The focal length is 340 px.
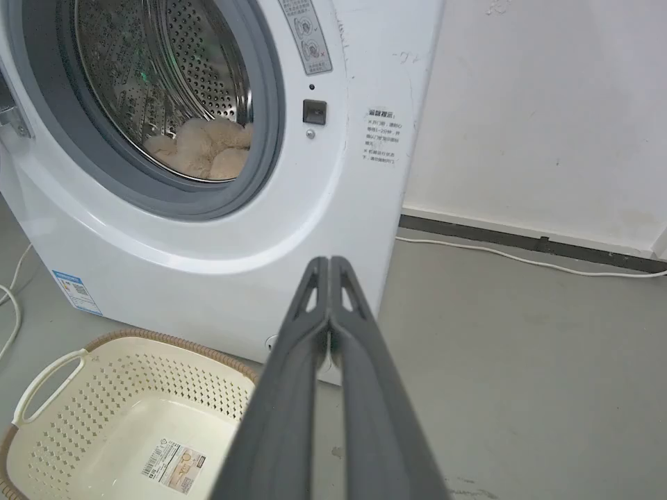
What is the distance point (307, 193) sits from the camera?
1.242 ft

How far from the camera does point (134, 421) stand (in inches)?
21.31

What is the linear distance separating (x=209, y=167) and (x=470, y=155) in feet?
1.976

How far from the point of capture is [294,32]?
28.4 cm

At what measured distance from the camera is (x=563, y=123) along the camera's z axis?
2.401 feet

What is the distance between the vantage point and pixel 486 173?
2.747 feet

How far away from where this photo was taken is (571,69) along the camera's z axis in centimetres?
67.0

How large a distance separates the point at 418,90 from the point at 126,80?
48.1cm

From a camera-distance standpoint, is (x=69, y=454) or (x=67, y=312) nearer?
(x=69, y=454)

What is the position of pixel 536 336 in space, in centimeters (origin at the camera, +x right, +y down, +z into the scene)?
(42.6, 18.2, 72.7)

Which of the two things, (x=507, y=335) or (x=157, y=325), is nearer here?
(x=157, y=325)

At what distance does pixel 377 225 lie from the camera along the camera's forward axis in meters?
0.360

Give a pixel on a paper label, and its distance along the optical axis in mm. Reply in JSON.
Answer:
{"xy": [173, 463], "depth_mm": 499}

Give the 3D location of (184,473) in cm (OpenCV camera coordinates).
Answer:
(-22.2, 33.3, 49.0)

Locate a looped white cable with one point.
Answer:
[19, 321]

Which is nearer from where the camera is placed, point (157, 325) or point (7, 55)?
point (7, 55)

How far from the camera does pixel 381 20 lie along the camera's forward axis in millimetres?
249

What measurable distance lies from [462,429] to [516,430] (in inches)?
3.69

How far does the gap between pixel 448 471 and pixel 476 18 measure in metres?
0.805
